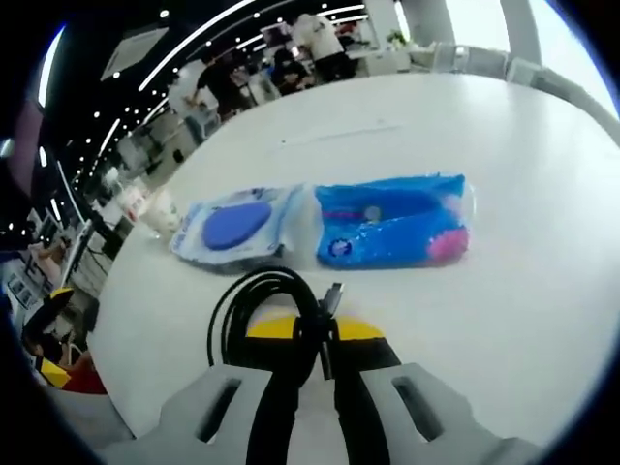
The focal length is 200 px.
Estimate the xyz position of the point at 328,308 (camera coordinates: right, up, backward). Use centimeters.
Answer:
(0.9, -5.0, -12.1)

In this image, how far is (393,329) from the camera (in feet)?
0.408

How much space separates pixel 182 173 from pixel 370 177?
61.9 cm

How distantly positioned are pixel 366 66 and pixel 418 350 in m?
3.004

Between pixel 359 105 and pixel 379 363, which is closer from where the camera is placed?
pixel 379 363

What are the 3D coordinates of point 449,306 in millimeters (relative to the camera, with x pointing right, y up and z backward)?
(98, -56, -118)

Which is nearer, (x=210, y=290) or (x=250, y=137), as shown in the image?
(x=210, y=290)

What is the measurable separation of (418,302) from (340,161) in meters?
0.216

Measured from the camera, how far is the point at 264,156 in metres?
0.382

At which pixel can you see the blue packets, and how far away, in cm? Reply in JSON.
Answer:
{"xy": [392, 221], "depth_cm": 16.6}

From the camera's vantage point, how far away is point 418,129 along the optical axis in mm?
284

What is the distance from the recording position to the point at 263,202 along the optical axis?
0.256 meters

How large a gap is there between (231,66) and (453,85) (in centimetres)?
292.6

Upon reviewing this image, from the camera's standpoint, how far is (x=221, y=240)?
9.00 inches

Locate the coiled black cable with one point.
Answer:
(267,305)

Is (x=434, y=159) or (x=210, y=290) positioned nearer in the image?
(x=210, y=290)

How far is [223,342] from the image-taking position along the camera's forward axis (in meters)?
0.148

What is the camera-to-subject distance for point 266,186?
0.301 meters

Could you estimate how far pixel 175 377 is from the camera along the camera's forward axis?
136 mm
